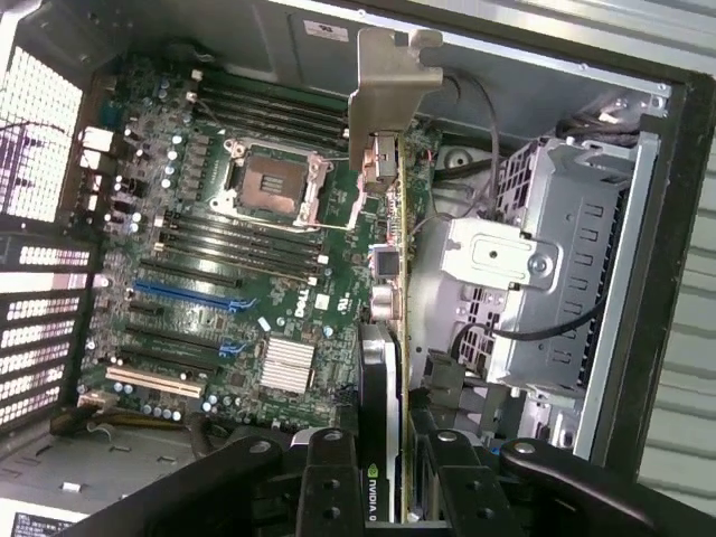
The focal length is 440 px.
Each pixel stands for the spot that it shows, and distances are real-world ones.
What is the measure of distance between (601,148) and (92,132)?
39.5cm

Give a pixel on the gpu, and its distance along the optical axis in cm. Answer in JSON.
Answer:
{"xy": [386, 336], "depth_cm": 14.7}

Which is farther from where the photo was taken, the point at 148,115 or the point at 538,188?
the point at 148,115

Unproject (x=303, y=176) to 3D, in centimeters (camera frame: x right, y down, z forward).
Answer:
(-4.9, -8.9, 40.3)

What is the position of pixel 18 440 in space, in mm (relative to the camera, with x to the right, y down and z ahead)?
(-252, 124, 325)

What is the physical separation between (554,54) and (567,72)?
0.014m

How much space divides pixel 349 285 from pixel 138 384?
208 mm

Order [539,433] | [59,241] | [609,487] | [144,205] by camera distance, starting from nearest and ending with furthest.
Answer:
[609,487] → [539,433] → [59,241] → [144,205]

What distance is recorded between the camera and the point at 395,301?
14.9cm

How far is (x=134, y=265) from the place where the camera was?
0.403 meters

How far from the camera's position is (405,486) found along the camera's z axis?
129 millimetres

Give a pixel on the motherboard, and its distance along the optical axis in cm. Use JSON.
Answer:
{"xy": [224, 224], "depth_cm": 40.2}

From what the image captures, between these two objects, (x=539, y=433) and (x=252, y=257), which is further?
(x=252, y=257)

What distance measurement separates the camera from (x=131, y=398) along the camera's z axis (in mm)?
402

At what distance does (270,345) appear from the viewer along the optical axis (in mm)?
397

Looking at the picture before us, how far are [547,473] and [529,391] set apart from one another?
0.685 ft

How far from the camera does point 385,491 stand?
0.130 metres

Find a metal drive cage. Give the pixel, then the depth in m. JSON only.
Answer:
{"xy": [559, 257], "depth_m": 0.332}

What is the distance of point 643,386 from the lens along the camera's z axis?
262mm

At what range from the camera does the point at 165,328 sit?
0.403 metres
